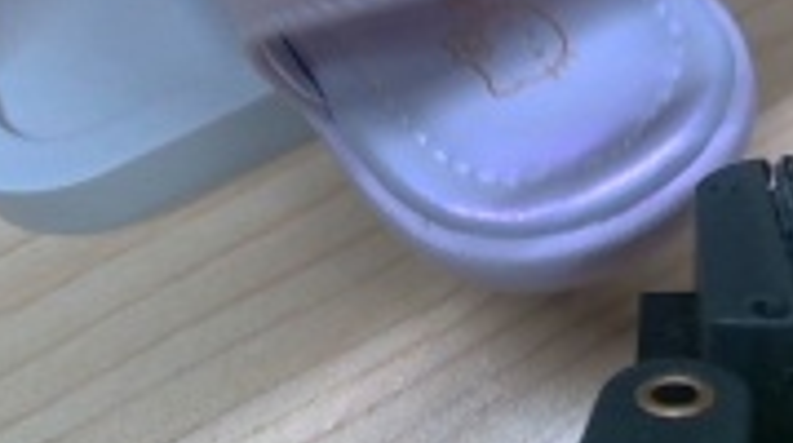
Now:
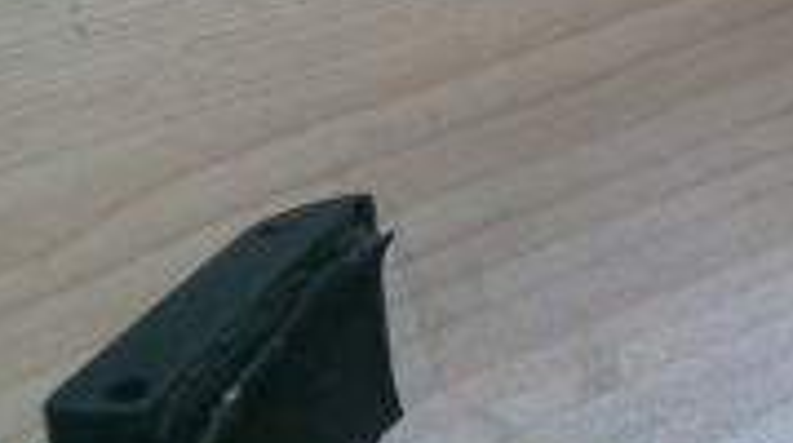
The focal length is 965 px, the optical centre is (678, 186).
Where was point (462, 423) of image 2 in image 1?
out of view
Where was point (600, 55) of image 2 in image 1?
out of view
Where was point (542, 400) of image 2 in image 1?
out of view
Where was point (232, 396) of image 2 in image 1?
on the gripper
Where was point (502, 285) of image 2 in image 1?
out of view
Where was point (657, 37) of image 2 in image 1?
out of view
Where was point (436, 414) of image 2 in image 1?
out of view
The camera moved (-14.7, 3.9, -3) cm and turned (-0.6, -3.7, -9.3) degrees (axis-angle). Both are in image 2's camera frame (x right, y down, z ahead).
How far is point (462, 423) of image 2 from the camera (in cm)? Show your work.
In image 1: out of view, so can't triangulate
Estimated depth ≈ 13.3 cm
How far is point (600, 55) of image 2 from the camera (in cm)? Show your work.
In image 1: out of view, so can't triangulate
Estimated depth ≈ 16.7 cm
